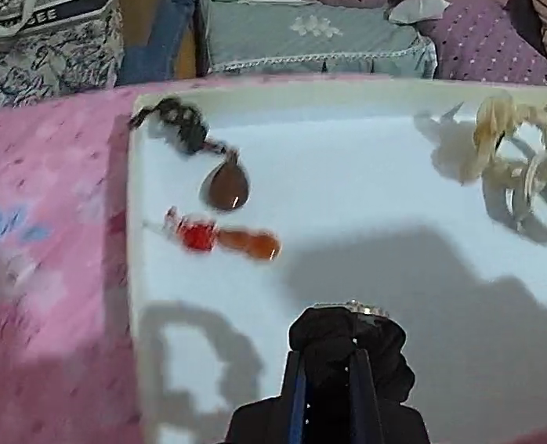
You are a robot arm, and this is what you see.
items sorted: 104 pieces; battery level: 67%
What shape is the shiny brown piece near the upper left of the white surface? Like a teardrop
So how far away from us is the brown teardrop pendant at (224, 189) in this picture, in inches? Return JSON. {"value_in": 11.2}
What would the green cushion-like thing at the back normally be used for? It would normally be used to lean or rest on comfortably.
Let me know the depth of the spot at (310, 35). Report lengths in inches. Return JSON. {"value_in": 37.1}
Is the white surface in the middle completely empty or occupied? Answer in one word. Occupied
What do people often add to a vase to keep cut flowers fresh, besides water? Flower food or a little sugar
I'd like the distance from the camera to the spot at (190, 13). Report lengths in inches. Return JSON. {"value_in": 39.9}
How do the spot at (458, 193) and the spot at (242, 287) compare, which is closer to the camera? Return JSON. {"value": "spot at (242, 287)"}
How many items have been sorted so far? So far, 104 pieces have been sorted.
